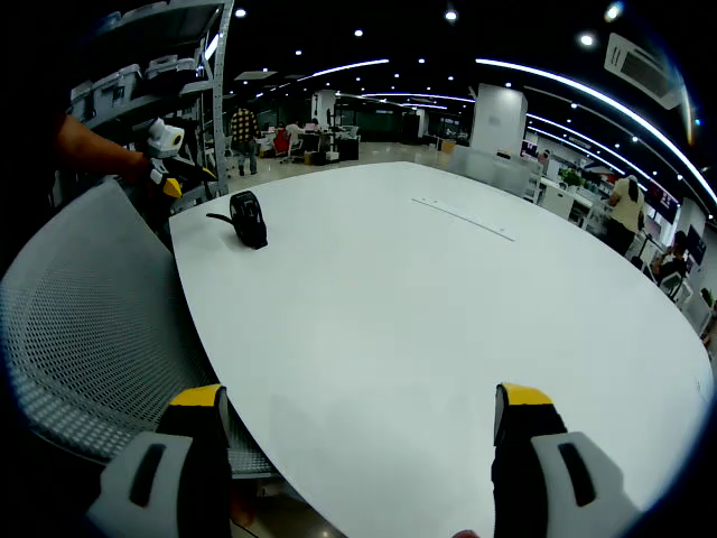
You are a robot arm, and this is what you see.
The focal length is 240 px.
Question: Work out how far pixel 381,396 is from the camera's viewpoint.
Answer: 189 millimeters.

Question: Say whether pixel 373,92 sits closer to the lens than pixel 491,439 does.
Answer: Nope.

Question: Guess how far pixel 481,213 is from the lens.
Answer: 599 millimeters.

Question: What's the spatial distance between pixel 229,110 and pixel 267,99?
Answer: 1117 millimeters.

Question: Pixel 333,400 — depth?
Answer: 183 millimeters.

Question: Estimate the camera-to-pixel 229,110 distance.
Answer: 4434 millimeters.

